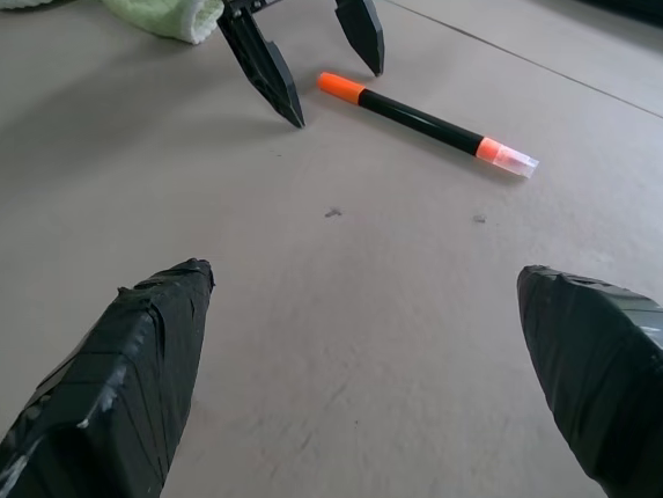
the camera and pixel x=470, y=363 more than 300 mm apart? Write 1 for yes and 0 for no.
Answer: 0
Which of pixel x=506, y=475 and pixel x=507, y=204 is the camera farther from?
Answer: pixel x=507, y=204
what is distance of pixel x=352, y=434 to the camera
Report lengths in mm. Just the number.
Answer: 163
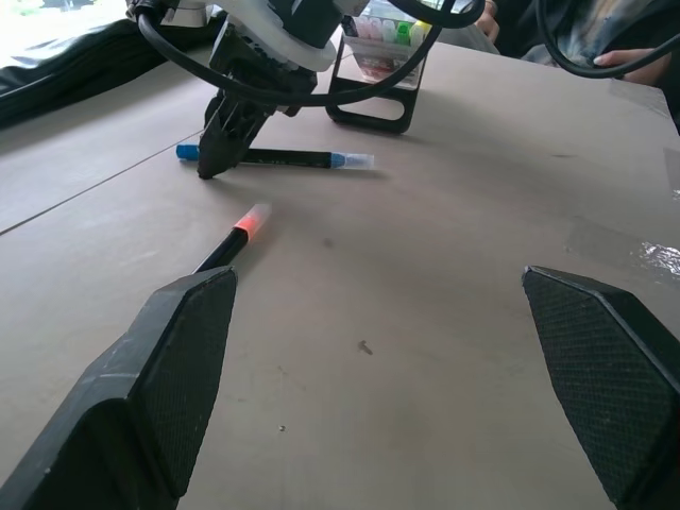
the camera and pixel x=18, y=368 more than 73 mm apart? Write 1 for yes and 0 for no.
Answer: 1
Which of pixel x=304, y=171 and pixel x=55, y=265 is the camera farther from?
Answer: pixel x=304, y=171
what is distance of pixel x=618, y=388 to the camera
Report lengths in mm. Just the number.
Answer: 67
